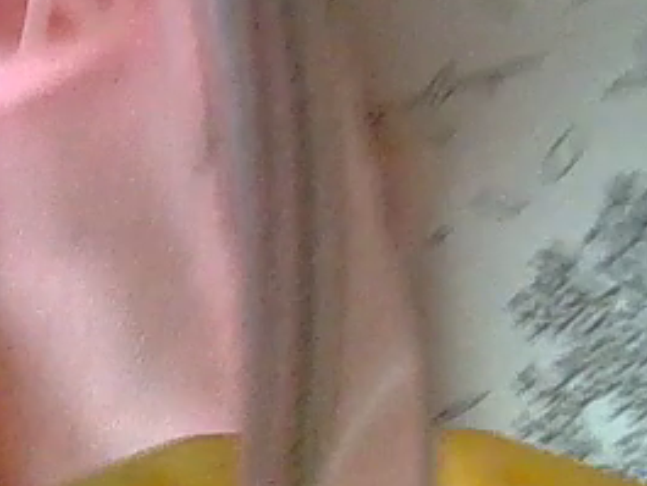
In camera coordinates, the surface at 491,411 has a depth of 14.7 cm.
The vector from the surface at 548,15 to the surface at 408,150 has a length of 3.0 cm.
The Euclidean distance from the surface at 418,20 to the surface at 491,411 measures 6.0 cm.
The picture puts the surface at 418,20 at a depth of 14.3 cm.
